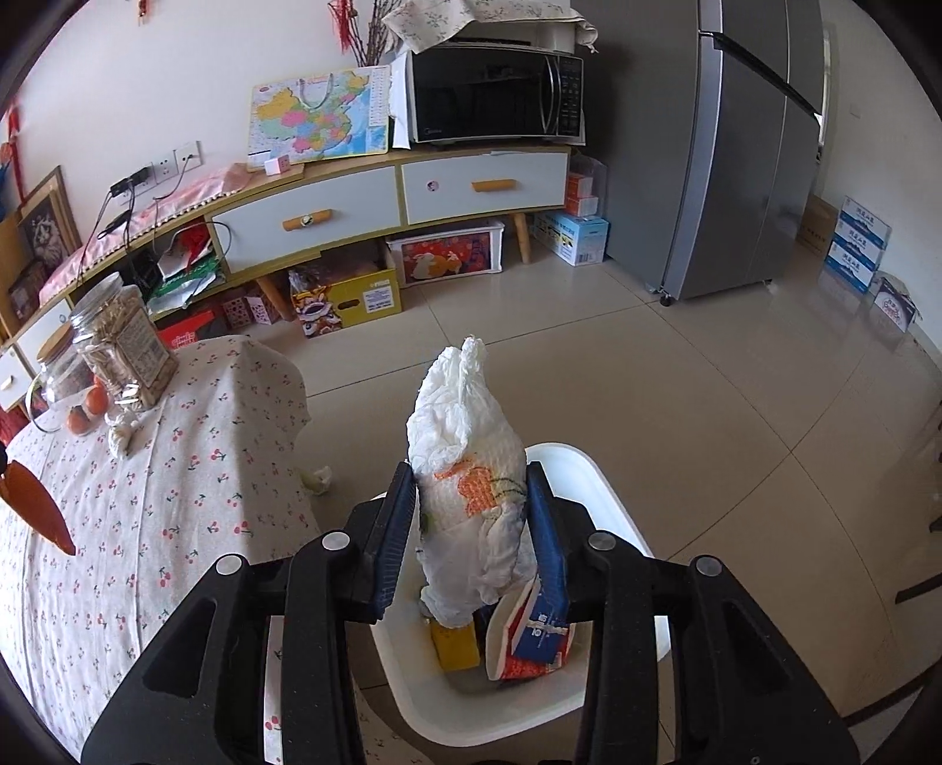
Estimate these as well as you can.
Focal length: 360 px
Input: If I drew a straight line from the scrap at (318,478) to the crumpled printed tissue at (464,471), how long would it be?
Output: Around 545 mm.
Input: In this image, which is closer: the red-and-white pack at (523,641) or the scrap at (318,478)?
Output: The red-and-white pack.
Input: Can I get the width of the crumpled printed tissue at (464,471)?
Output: Around 33 mm.
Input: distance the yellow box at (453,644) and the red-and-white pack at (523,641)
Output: Around 93 mm.
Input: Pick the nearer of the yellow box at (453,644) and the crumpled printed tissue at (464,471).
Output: The crumpled printed tissue.
